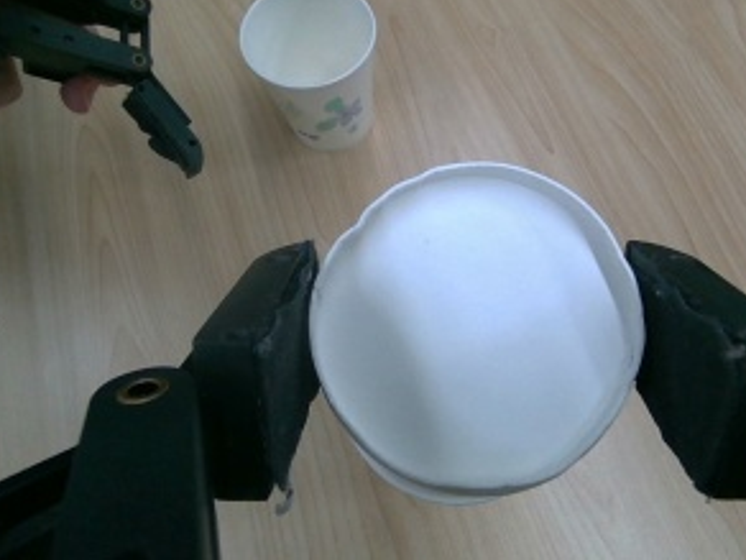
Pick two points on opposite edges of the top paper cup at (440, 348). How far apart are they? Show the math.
True size ≈ 4.9 cm
Opposite edges: (331, 403), (621, 258)
Apparent size = √((621 - 331)² + (403 - 258)²) = 324 px
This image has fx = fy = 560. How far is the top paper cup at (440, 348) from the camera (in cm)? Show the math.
Distance = focal length × true size / apparent size = 560 × 4.9 / 324 = 8.5 cm
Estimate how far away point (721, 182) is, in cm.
34.6
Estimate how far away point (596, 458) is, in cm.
29.2
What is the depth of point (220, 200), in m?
0.349
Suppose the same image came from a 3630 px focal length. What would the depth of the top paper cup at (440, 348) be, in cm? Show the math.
Distance = focal length × true size / apparent size = 3630 × 4.9 / 324 = 54.9 cm
